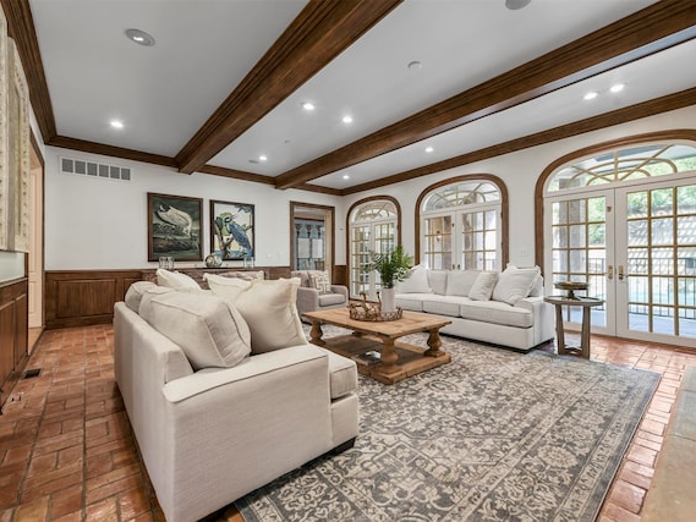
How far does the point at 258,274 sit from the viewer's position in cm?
562

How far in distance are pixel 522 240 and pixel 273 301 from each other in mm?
4410

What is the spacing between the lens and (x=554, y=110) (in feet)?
12.6

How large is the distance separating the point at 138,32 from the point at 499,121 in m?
3.90

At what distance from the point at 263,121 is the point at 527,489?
444 centimetres

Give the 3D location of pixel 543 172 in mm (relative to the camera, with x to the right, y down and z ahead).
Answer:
(2828, -1270, 4600)

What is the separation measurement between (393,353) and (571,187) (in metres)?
3.61

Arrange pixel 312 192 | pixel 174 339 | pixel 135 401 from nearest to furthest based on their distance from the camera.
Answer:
pixel 174 339 → pixel 135 401 → pixel 312 192

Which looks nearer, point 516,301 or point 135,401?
point 135,401

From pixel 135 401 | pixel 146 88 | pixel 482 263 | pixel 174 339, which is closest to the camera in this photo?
pixel 174 339

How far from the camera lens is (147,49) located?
2877mm

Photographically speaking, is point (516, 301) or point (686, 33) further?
point (516, 301)

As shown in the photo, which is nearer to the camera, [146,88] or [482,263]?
[146,88]

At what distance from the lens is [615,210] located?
3995 mm

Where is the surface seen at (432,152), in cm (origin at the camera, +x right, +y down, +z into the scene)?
(143, -183, 545)

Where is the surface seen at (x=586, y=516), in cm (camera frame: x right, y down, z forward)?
(97, 104, 129)

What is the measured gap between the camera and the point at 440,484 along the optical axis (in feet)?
4.90

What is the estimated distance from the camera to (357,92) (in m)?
3.48

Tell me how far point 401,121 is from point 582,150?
2444 millimetres

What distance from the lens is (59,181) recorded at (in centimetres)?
497

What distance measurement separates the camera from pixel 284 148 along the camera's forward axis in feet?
17.3

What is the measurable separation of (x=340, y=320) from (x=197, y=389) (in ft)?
6.86

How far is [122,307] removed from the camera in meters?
2.51
